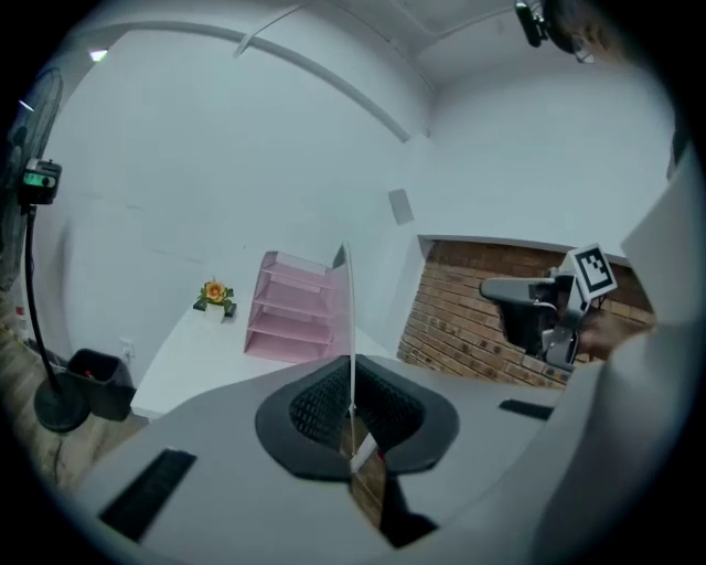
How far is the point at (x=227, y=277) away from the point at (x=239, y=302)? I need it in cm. 12.5 centimetres.
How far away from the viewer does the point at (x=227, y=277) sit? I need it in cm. 62.8 centimetres.
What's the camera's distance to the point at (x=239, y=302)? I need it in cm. 66.1 centimetres.
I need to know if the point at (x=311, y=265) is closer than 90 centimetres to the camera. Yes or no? Yes.
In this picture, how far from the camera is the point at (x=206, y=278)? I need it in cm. 57.8 centimetres.
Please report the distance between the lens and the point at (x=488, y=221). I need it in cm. 65.5 centimetres.
